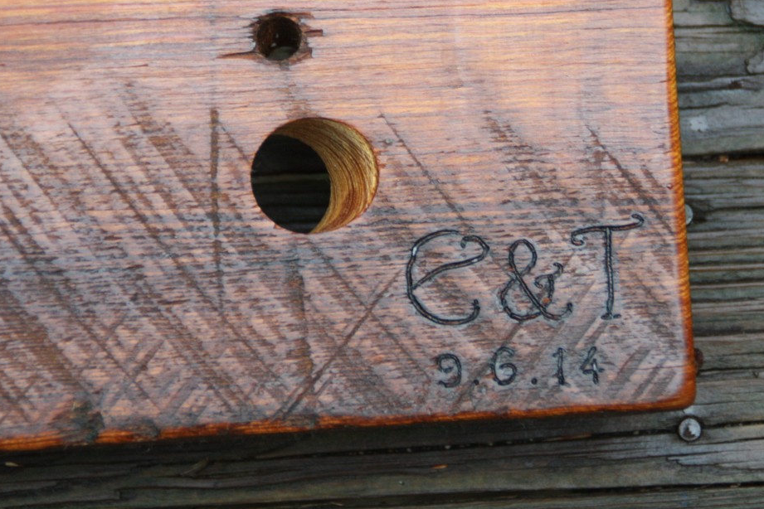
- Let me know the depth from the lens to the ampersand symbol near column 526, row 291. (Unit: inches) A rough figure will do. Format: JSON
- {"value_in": 14}
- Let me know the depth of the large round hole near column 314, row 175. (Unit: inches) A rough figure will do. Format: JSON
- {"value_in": 17}
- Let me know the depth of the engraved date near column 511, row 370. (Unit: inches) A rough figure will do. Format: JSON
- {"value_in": 14}
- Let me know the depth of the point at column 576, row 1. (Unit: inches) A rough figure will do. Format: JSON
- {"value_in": 14}
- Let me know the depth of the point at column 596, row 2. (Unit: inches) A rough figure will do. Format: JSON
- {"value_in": 14}
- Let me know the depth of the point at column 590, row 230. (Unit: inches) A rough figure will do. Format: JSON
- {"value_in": 14}
